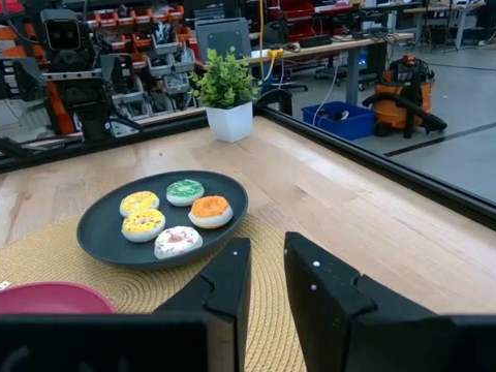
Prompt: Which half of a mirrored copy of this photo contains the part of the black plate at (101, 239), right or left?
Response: right

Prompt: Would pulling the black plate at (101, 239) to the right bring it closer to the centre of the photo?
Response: yes

